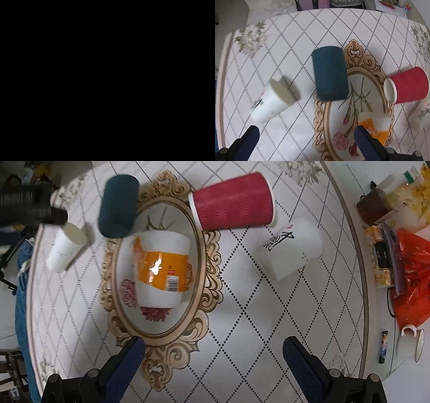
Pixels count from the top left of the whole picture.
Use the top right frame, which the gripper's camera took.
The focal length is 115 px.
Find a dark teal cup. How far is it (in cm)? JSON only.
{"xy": [329, 75], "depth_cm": 21.4}
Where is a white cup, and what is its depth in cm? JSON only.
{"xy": [271, 103], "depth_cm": 21.7}
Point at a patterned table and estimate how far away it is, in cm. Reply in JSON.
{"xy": [286, 152], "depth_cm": 26.6}
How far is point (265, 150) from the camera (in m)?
0.275
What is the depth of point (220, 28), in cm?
135.8
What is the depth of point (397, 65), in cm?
24.1
